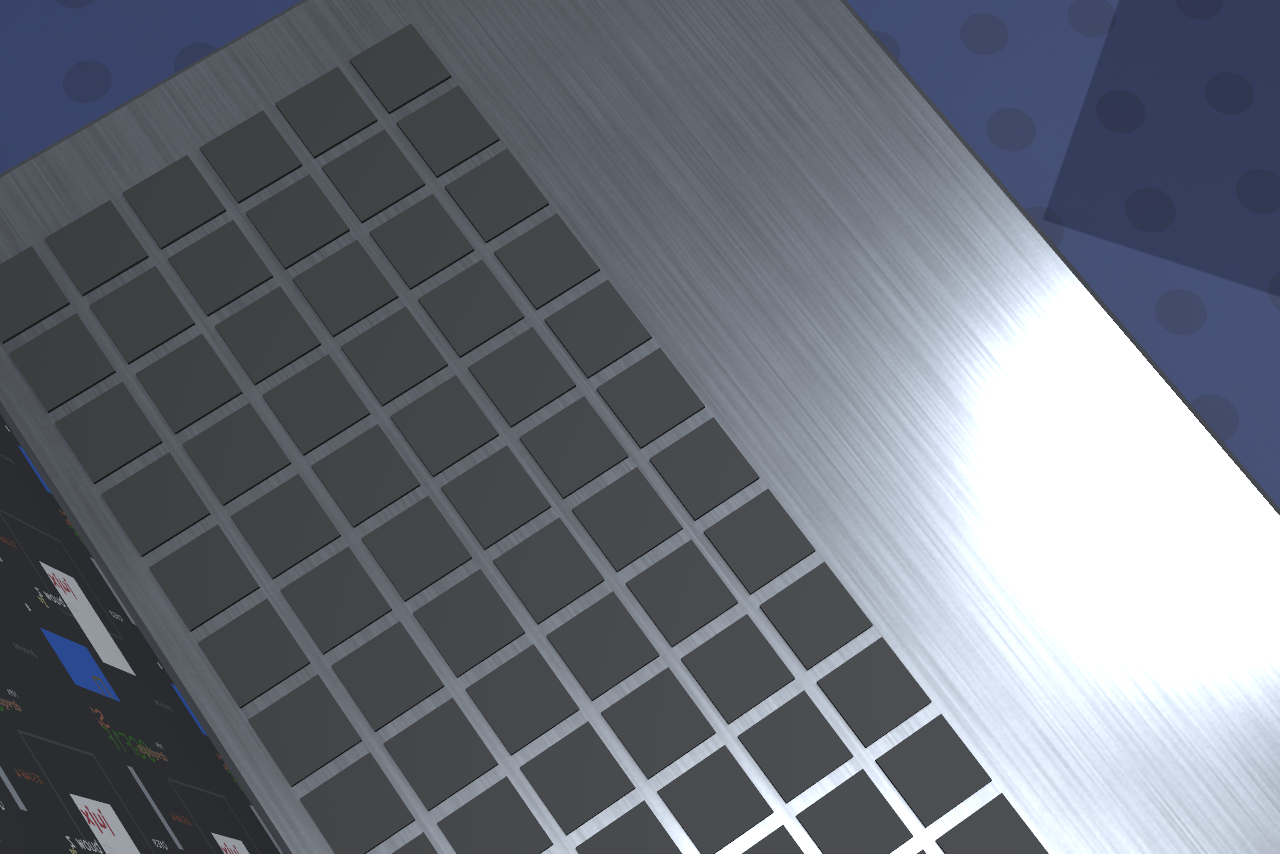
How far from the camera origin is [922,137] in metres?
0.51

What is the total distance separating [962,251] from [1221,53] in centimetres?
8.4

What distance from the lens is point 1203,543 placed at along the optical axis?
0.47 m

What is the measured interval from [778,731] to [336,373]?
117mm

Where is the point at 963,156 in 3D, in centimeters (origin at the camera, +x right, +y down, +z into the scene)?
(6.9, -5.8, 50.5)

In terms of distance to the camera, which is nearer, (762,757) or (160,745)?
(160,745)

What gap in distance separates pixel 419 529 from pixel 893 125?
5.33 inches

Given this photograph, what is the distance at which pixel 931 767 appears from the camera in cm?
45.3

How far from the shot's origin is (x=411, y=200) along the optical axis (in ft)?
1.64

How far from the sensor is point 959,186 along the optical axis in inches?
19.76

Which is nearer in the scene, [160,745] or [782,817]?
[160,745]

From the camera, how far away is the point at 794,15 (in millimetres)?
518

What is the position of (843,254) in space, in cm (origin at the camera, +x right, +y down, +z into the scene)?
(4.3, -3.6, 49.6)

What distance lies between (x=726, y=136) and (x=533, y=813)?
15.2 cm

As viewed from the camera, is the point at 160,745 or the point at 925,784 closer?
the point at 160,745

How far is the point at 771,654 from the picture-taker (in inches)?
18.18

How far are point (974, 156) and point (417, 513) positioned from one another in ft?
0.47

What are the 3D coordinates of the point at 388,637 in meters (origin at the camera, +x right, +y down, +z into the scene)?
(-0.049, 0.041, 0.463)

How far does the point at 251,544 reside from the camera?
0.47 m

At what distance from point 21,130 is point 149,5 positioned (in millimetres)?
41

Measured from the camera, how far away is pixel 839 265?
1.624 ft
